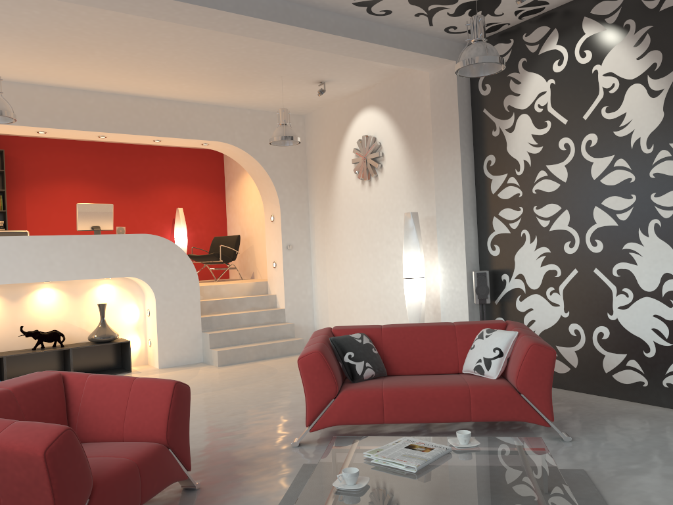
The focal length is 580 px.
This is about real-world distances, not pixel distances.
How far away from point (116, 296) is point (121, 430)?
15.7ft

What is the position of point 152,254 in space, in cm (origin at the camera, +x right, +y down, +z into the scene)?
(-237, 3, 749)

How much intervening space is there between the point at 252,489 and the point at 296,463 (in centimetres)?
46

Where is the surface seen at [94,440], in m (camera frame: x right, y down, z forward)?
(-1.34, 1.05, 3.24)

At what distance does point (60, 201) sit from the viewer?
9.65 m

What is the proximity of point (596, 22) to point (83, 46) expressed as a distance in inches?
187

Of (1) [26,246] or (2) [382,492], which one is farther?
(1) [26,246]

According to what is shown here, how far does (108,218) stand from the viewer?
7789 mm

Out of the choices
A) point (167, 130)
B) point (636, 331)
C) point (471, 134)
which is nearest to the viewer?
point (636, 331)

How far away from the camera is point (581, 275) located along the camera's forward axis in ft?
17.1

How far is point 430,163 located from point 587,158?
1962mm

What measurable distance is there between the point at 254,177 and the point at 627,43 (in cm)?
549

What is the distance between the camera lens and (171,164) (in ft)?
35.2

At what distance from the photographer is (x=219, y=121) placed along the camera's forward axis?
808 cm

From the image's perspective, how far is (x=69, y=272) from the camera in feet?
22.7

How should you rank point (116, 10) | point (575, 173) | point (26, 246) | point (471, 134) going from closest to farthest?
point (116, 10), point (575, 173), point (471, 134), point (26, 246)

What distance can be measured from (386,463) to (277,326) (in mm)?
5451

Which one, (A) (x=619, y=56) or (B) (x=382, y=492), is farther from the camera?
(A) (x=619, y=56)

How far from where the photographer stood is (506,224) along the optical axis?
5859 mm

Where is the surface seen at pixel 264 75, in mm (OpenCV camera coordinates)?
(-849, -2083, 6880)

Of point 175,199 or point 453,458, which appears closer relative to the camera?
point 453,458

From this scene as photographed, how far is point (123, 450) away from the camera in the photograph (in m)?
2.98

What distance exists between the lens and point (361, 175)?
7.67 meters
